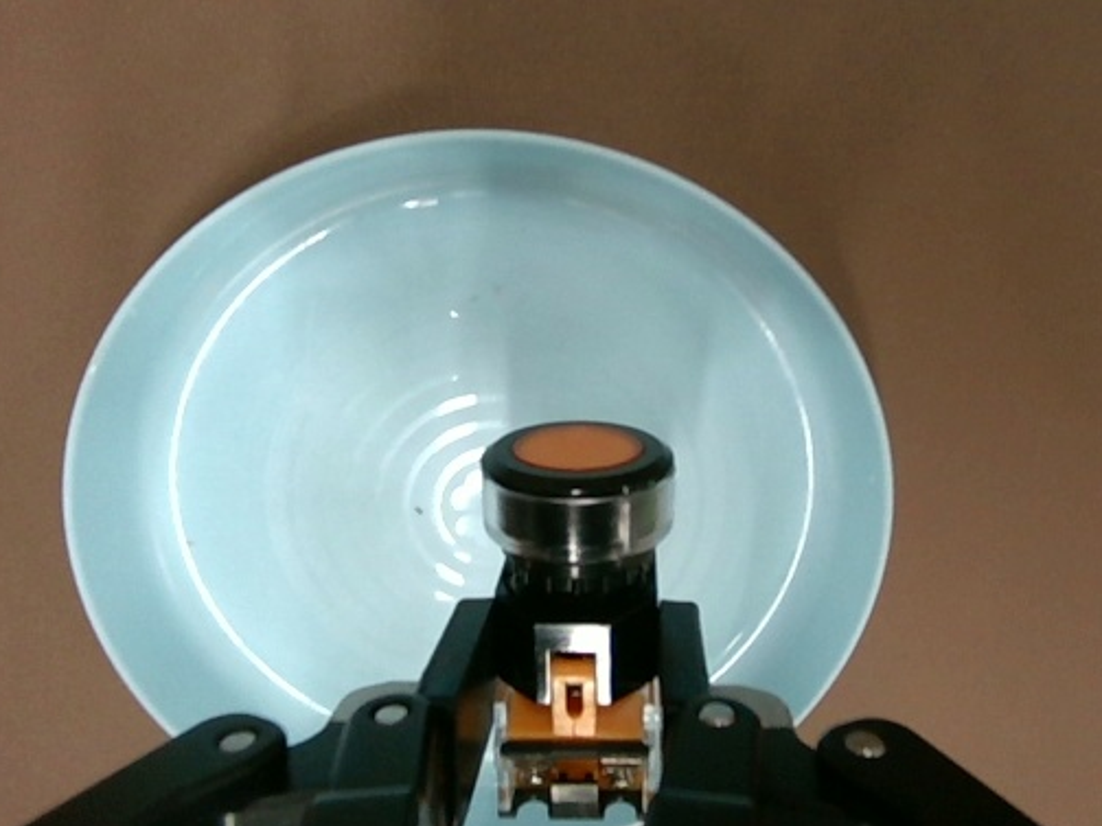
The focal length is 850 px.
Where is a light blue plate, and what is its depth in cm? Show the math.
Position in the image: (296, 393)
Endpoints: (69, 449), (878, 413)
Span in pixels = √((878 − 69)² + (449 − 413)²) = 810 px
Actual span ≈ 17.8 cm
Distance = focal length × actual span / span in pixels = 850 × 17.8 / 810 = 18.7 cm
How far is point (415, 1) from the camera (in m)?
0.175
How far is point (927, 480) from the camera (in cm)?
22.3
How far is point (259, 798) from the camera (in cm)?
10.6
